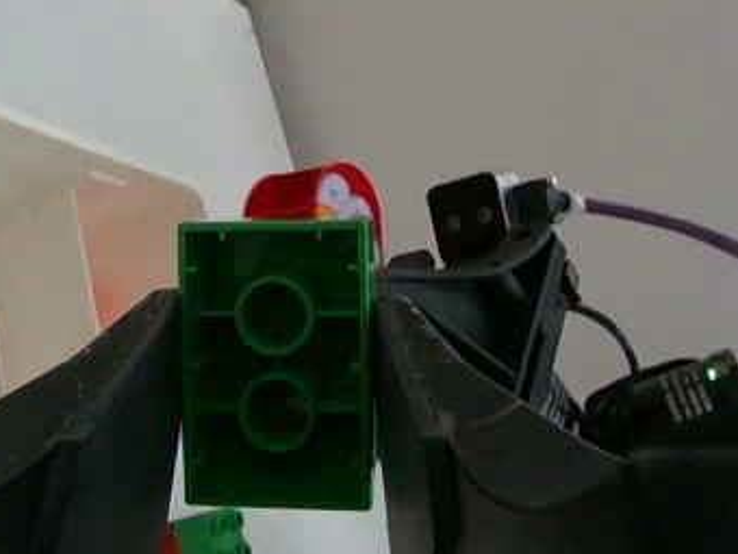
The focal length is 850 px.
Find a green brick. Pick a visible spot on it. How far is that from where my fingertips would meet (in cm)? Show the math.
Where the fingertips would meet: pixel (291, 311), depth ≈ 14.9 cm
Green brick: pixel (274, 292), depth ≈ 14.0 cm
Ahead = object depth - fingertip depth = 14.0 - 14.9 = -0.9 cm
Right of the fingertips ≈ -0.3 cm
Down from the fingertips ≈ -0.4 cm
Distance = √(ahead² + right² + down²) = √((-0.9)² + (-0.3)² + (-0.4)²) = 1.0 cm
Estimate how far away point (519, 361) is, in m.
0.315
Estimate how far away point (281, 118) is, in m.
0.985
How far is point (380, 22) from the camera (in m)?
0.952
